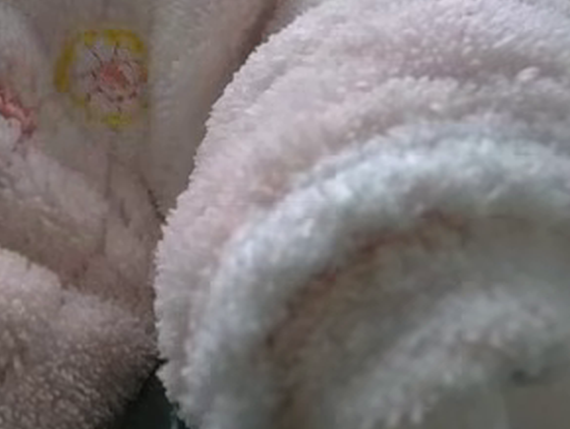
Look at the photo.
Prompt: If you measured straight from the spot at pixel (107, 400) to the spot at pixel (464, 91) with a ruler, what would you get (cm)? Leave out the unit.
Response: 4.6

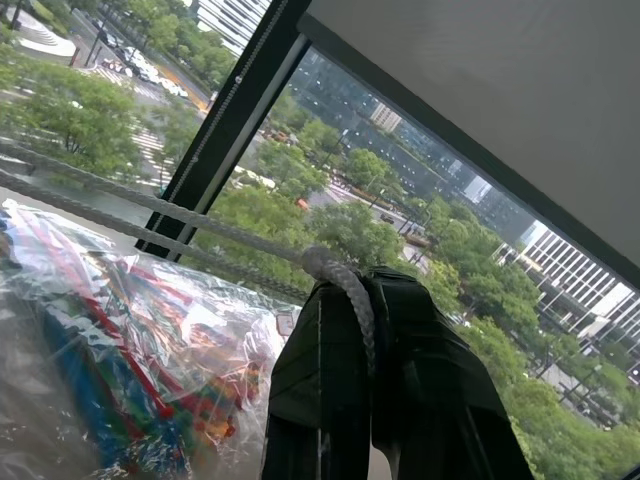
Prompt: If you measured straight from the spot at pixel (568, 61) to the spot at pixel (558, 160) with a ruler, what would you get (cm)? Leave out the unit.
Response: 11.9

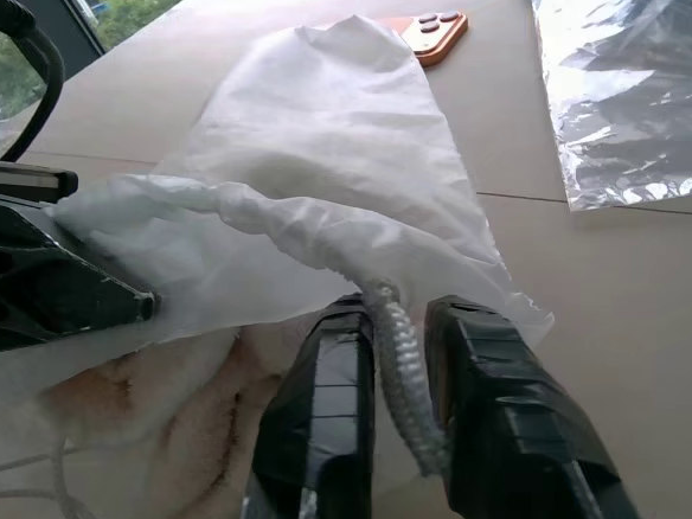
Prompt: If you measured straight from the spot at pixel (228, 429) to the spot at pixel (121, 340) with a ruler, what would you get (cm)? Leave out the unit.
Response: 4.0

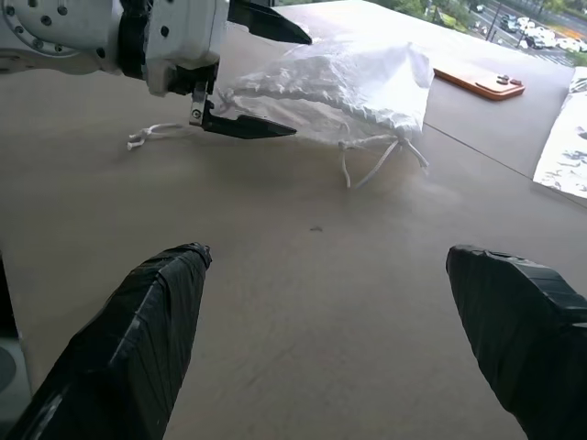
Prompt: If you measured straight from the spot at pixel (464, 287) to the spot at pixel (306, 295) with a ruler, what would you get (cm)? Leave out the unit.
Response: 13.3

